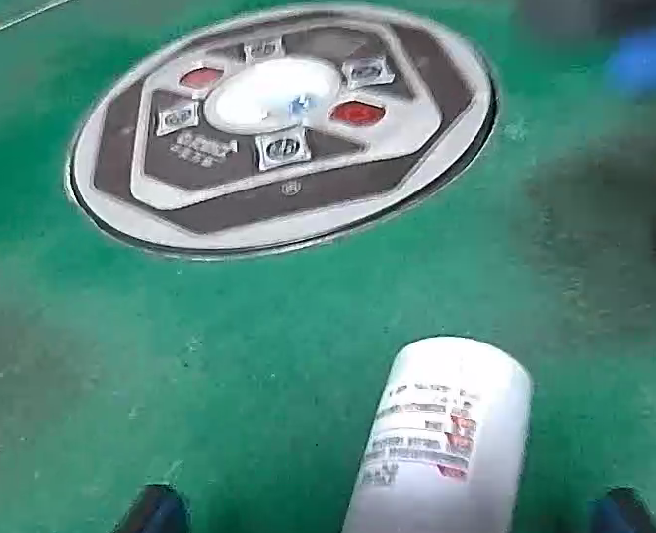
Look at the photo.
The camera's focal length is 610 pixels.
### the camera and the white plastic bottle at (438,516) less than 10 inches apart?
Yep.

### Is the point at (193,26) or the green felt table at (221,378) the nearer one?
The green felt table at (221,378).

### How far from the camera would you say the point at (354,46) is?
Around 11.4 inches.

### From the camera's point of view, is the point at (268,66) or the point at (406,316) farther away?
The point at (268,66).

### Between the point at (581,73) and the point at (147,387), which is nearer the lens?
The point at (147,387).

### Along the viewing direction, how far away is the point at (480,448)?
Around 4.5 inches.

